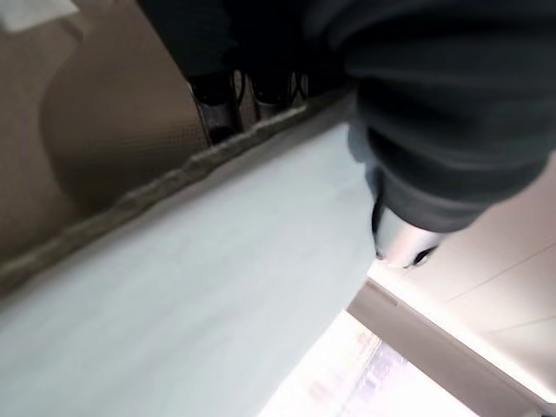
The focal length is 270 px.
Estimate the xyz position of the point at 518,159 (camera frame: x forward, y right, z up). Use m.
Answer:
(0.117, 0.100, 0.028)

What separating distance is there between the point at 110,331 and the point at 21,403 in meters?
0.050

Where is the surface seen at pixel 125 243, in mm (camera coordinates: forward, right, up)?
(133, -77, -9)

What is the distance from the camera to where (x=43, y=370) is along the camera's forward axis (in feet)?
0.431

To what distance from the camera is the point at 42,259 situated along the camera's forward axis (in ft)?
0.416

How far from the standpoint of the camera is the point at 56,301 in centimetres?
12.5

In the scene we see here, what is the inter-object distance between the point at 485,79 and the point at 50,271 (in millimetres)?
193

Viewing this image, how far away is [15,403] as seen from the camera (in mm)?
129

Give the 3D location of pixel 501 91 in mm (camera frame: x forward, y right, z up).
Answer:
(97, 77, 47)

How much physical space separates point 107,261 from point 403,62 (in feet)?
0.511

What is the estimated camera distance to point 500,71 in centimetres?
9.1

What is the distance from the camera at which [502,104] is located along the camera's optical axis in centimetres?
10.1

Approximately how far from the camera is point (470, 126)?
4.31 inches

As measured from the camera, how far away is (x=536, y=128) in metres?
0.105

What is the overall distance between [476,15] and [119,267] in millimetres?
175

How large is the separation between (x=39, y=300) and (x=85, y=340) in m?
0.032

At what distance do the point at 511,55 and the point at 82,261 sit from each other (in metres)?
0.187

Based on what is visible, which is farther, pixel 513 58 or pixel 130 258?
pixel 130 258

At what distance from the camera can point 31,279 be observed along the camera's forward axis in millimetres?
123

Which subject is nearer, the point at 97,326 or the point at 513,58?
the point at 513,58
